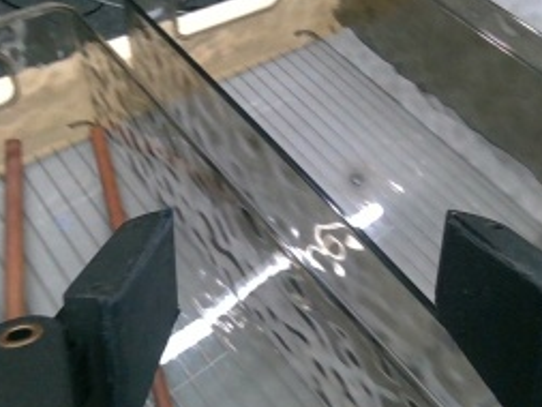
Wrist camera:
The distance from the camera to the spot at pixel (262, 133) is 18.7 cm.
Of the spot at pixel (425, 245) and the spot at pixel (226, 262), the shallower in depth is the spot at pixel (226, 262).
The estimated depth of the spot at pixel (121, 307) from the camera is 7.0 cm.
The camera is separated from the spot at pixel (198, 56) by 29.7 cm.
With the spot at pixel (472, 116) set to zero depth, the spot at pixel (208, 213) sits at -9.8 cm.
